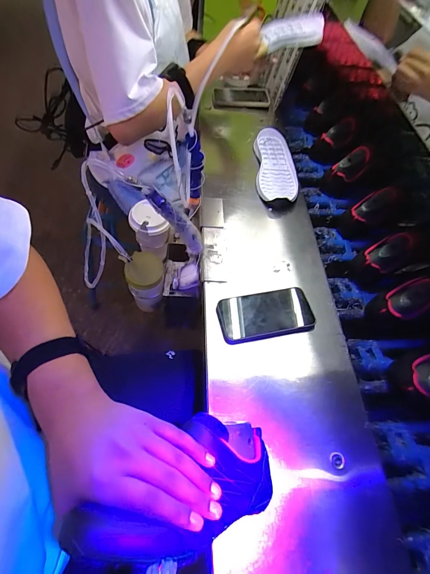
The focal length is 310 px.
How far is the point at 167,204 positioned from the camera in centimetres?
50.5

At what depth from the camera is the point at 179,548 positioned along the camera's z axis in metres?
0.241

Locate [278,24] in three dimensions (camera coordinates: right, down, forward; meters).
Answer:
(0.143, -0.586, 0.690)

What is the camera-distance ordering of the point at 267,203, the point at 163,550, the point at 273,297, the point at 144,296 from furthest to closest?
the point at 267,203 > the point at 144,296 > the point at 273,297 > the point at 163,550

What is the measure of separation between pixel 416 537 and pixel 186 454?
0.382 meters

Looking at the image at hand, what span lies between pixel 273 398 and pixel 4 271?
586 millimetres

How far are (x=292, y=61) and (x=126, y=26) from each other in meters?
0.564

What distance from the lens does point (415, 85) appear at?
71.2 cm

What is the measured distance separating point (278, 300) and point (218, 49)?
1.644 ft

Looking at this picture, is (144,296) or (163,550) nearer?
(163,550)

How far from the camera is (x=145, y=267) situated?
1.982 ft

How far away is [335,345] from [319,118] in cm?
72.7

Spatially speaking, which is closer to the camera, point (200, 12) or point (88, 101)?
point (88, 101)

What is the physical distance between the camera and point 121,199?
85.4 centimetres

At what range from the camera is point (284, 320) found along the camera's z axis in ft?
1.746

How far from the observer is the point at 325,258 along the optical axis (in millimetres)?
700

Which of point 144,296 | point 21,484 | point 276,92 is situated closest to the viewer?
point 21,484

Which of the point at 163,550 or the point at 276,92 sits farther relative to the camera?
the point at 276,92

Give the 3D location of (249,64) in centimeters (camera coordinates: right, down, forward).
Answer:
(7.3, -46.7, 64.9)

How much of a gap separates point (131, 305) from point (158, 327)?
0.153m

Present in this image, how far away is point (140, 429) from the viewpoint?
0.930 ft

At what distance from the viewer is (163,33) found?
0.624 meters

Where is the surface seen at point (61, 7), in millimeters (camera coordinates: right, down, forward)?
(-293, -536, 590)
